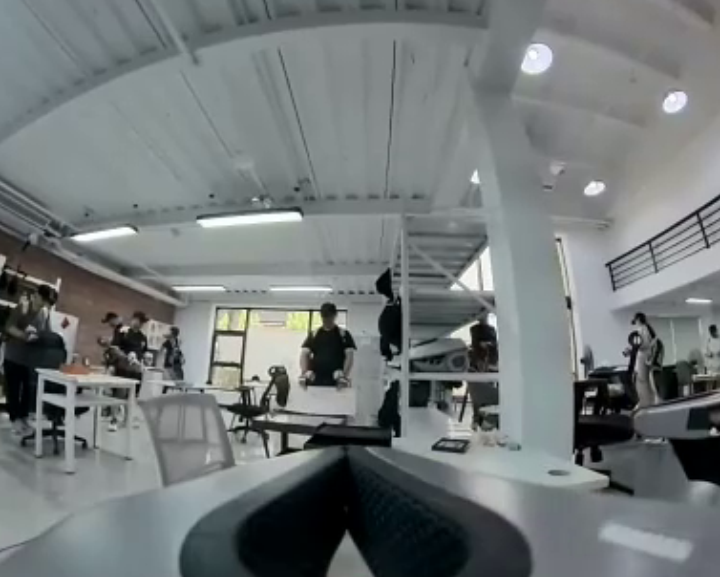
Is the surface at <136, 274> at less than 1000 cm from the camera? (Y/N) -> Y
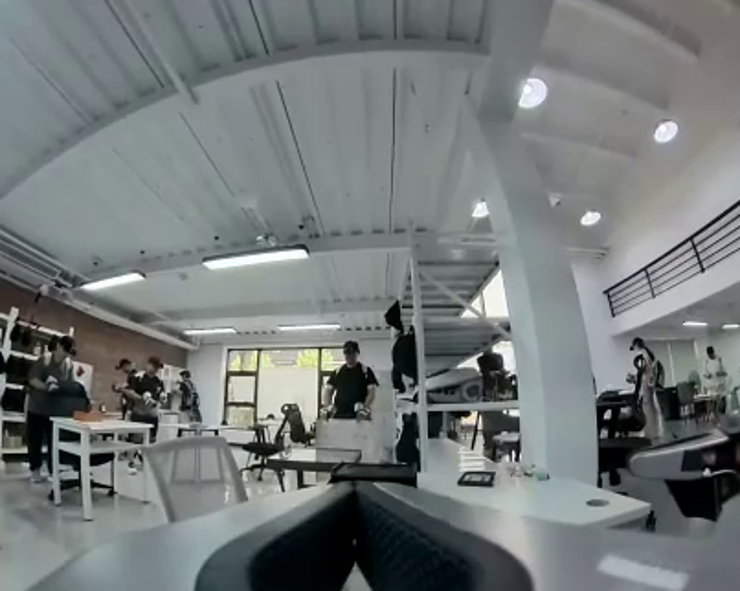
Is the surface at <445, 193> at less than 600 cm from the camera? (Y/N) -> Y
